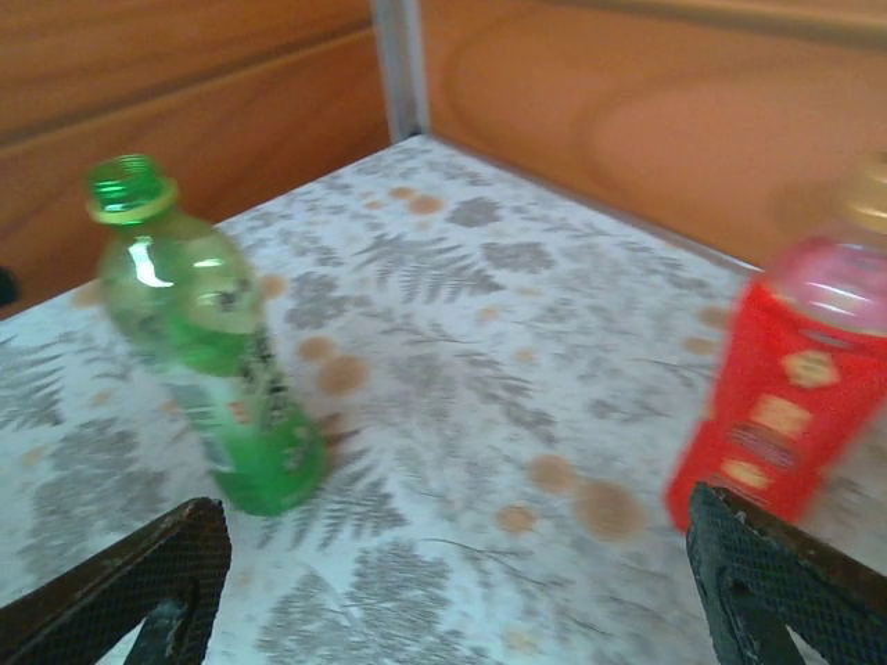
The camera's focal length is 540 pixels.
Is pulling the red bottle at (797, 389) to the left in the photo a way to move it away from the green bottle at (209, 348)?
no
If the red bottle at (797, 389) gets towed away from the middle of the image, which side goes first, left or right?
right
